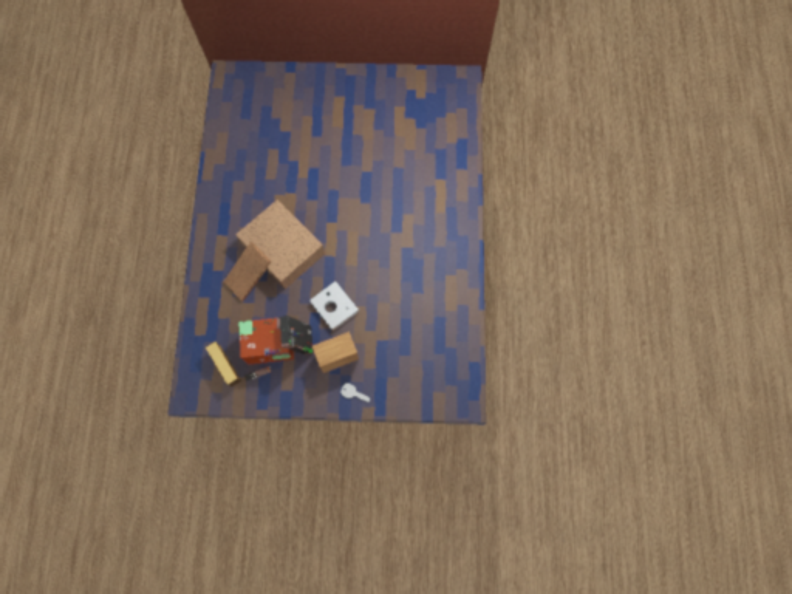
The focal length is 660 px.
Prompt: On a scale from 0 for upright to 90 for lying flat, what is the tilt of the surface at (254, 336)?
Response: 90°

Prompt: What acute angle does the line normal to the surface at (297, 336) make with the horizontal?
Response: 20°

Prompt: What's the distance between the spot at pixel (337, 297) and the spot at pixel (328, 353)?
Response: 11.7 cm

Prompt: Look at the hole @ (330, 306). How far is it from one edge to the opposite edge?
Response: 2.2 cm

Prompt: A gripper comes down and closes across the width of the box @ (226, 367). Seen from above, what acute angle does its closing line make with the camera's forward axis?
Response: 57°

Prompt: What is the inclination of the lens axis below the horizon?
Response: 73°

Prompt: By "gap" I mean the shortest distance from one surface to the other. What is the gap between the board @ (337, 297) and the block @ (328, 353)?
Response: 2.6 cm

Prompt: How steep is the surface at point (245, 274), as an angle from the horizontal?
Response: 35°

